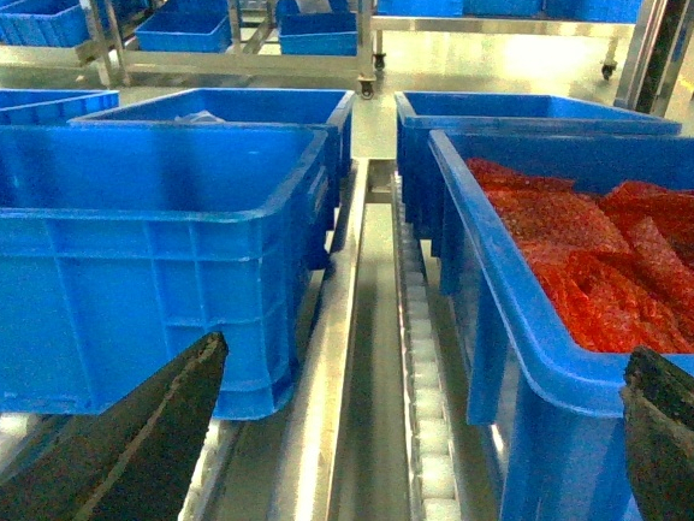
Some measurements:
What's the distance from my viewpoint to the small blue bin at 549,460 in cm? Format: JSON
=> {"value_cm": 20.6}
Determine the left-right offset of the small blue bin at 549,460 from the fingertips. I need it in cm. Format: JSON Positive means right.
=> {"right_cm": 6.9}
up/down in my cam frame to face the small blue bin at 549,460
Format: JSON
=> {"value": "down"}
